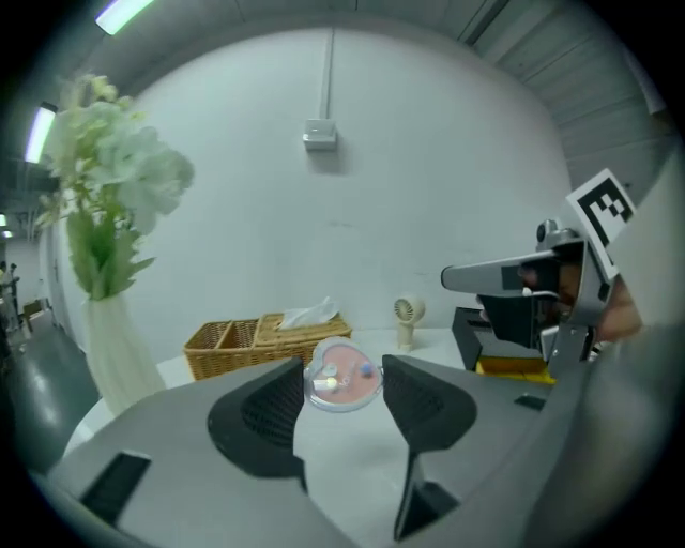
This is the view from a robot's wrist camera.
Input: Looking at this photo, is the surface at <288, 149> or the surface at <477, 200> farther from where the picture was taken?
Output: the surface at <477, 200>
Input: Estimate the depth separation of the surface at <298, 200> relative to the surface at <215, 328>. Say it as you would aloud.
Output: thirteen centimetres
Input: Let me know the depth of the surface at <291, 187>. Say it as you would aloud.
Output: forty-two centimetres
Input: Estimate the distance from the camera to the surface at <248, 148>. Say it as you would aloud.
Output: thirty-nine centimetres
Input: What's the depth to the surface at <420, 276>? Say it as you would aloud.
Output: forty-nine centimetres
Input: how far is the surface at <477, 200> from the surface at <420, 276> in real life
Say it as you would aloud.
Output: thirty-eight centimetres
